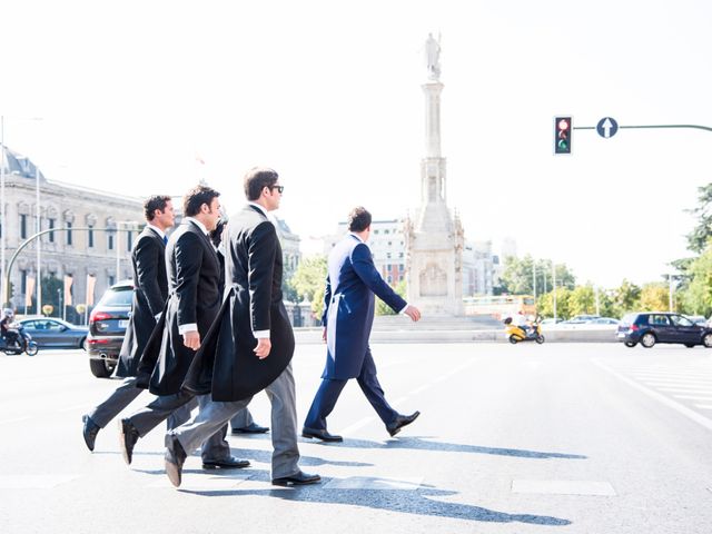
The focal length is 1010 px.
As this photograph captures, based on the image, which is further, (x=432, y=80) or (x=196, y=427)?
(x=432, y=80)

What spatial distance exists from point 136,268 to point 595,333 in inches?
1632

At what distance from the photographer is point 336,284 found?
917cm

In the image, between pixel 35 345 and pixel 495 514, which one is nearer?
pixel 495 514

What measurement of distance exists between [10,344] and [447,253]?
3102 centimetres

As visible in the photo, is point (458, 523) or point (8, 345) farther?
point (8, 345)

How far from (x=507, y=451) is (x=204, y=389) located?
3114 millimetres

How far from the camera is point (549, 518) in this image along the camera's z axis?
18.5 feet

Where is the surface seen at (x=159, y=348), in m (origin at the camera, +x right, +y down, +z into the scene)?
(-1.40, 0.58, 7.18)

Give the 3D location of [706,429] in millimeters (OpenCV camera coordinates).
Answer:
(3546, 1647, 10172)

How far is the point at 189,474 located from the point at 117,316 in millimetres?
11867

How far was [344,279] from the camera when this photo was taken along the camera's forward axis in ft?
29.9

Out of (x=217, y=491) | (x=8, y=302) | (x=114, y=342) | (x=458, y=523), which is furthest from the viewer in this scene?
(x=8, y=302)

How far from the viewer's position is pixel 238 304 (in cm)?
647

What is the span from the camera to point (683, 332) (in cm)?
3881

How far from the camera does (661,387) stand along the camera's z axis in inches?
647

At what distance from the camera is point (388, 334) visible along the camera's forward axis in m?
50.8

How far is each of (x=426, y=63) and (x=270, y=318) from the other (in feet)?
187

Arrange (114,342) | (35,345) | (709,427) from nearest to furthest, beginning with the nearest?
(709,427) < (114,342) < (35,345)

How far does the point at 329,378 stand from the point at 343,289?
0.82 m

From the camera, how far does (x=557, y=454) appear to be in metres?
8.29

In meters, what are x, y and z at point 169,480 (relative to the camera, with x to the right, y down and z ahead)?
(-1.25, 1.42, 6.73)

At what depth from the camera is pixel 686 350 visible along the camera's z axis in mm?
35406
